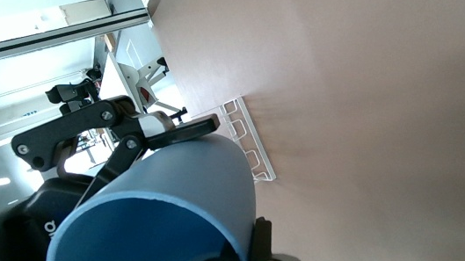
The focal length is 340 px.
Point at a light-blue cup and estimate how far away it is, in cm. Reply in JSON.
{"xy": [169, 213], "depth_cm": 20.0}
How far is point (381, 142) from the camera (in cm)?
52.4
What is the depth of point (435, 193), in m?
0.478
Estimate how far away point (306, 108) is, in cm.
65.3
